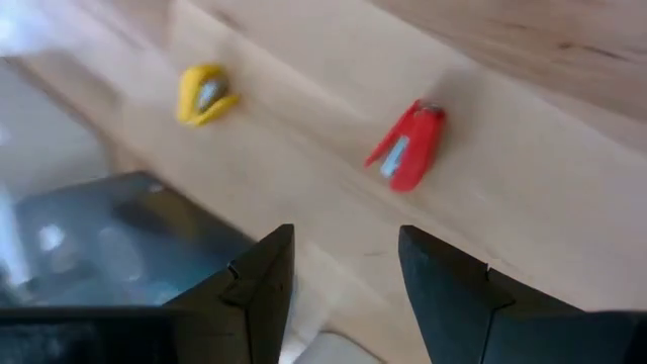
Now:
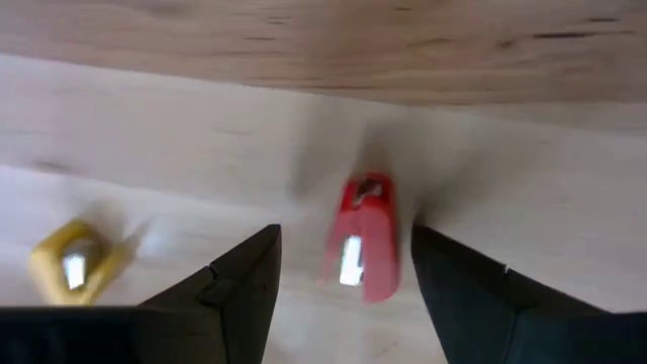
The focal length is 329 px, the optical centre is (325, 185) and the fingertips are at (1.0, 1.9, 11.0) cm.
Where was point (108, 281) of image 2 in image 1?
[218, 114]
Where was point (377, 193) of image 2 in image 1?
[433, 115]
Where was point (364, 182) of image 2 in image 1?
[426, 107]
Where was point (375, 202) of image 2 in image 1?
[429, 120]
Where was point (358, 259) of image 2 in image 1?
[398, 157]
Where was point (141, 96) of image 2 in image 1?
out of view
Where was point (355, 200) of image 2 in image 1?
[417, 114]
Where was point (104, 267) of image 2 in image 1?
[222, 102]
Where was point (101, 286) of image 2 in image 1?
[215, 114]
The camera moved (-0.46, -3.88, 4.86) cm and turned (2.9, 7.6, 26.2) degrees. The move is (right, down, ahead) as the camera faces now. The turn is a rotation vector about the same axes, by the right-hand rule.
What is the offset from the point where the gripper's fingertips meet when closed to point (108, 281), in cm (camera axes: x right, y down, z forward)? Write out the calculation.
Match in image 1: (218, 114)
Lens distortion: small
Without the rotation = (218, 114) rotated by (-2.9, -7.6, -26.2) degrees = (151, 194)
Shift in y = 194 - 281 = -87 px
Pixels from centre = 194 - 185 = 9 px
Depth = (focal length * move down - pixels from centre * move ahead) / shift = (329 * (-3.88) - 9 * 4.86) / (-87) = (-1276.52 - 43.74) / (-87) = -1320.26 / (-87) = 15.2 cm
Right of the camera: about -10.2 cm
Down from the camera: about 4.5 cm
From the fingertips = (right, down, depth) - fingertips = (-10.2, 4.5, 15.2) - (1.0, 1.9, 11.0) = (-11.2, 2.6, 4.2) cm
If I closed now, would that point be between the fingertips? no
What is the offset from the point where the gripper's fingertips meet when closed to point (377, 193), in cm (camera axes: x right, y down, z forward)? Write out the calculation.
Match in image 1: (433, 115)
Lens distortion: small
Without the rotation = (433, 115) rotated by (-2.9, -7.6, -26.2) degrees = (351, 104)
Shift in y = 104 - 193 = -89 px
Pixels from centre = 104 - 185 = -81 px
Depth = (focal length * move down - pixels from centre * move ahead) / shift = (329 * (-3.88) - (-81) * 4.86) / (-89) = (-1276.52 - (-393.66)) / (-89) = -882.86 / (-89) = 9.9 cm
Right of the camera = (x - centre x) * depth / focal length = (377 - 325) * 9.9 / 329 = 1.6 cm
Down from the camera = (y - centre y) * depth / focal length = (193 - 185) * 9.9 / 329 = 0.2 cm
From the fingertips = (right, down, depth) - fingertips = (1.6, 0.2, 9.9) - (1.0, 1.9, 11.0) = (0.6, -1.7, -1.1) cm
If I closed now, would that point be between the fingertips? no
